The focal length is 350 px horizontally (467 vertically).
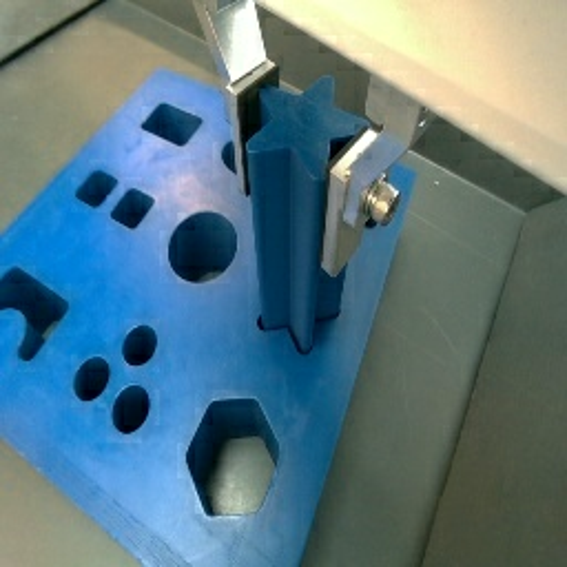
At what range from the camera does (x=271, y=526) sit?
0.149 meters

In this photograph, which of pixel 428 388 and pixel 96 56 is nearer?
pixel 428 388

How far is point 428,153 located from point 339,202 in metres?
0.254

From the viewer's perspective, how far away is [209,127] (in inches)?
10.42

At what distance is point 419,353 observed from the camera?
0.236m

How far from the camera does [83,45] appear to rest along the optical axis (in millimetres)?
413

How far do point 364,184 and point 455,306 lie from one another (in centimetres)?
18.6

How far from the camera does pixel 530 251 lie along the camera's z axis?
0.258 m

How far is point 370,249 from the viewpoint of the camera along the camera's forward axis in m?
0.216

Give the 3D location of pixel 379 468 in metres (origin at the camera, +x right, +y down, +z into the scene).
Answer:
(0.061, 0.082, 0.204)

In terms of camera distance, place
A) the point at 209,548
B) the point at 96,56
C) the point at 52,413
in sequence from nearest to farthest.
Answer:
1. the point at 209,548
2. the point at 52,413
3. the point at 96,56

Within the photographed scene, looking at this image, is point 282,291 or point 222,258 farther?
point 222,258

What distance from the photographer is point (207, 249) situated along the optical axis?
0.250 m

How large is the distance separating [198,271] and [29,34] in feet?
1.167

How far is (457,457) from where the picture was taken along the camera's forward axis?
0.202 meters

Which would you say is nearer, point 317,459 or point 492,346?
point 317,459

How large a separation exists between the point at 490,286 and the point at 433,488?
12.7cm

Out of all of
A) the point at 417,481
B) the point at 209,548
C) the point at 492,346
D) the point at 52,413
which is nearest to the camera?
the point at 209,548

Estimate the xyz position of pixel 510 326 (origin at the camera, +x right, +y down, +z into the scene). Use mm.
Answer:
(157, 22, 230)

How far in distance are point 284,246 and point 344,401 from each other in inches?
2.59

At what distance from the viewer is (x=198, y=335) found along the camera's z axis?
19.0 cm

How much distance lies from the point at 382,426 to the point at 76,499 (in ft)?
0.550

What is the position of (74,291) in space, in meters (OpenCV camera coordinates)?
(-0.120, 0.004, 0.204)
